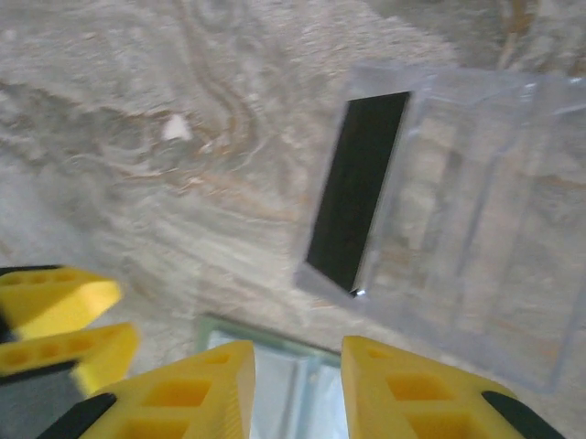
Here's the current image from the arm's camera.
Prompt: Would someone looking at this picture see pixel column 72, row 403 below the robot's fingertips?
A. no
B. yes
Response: B. yes

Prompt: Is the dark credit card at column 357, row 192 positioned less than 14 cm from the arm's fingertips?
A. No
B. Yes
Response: B. Yes

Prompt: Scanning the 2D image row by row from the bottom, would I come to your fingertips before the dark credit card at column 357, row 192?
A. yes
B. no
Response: A. yes

